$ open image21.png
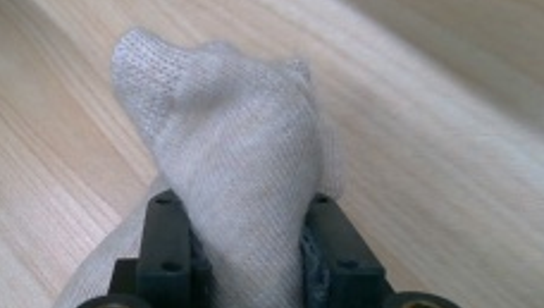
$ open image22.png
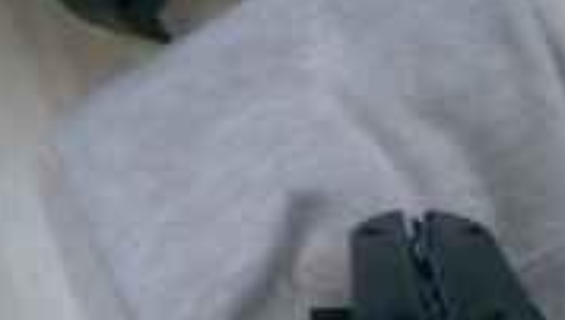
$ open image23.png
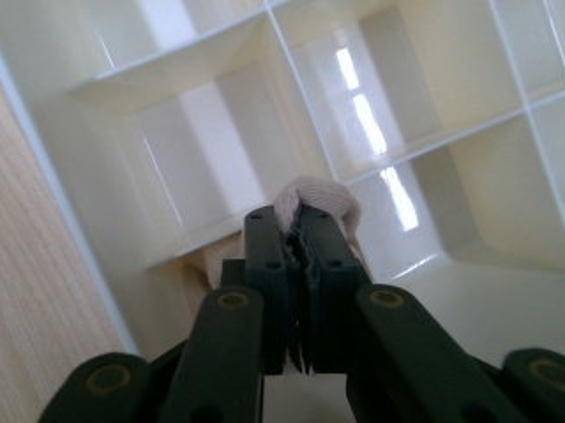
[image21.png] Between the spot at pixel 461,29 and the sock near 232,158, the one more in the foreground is the sock near 232,158.
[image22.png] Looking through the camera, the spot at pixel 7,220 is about 13.9 cm away.
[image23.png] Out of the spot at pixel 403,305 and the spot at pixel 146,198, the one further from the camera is the spot at pixel 146,198.
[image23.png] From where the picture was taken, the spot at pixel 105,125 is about 13.4 cm away.
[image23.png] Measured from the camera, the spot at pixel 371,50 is 16.4 cm away.
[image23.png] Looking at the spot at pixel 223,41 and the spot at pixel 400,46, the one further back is the spot at pixel 400,46.
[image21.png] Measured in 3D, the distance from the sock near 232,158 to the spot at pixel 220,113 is 0.9 cm.
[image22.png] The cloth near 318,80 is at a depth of 11.5 cm.
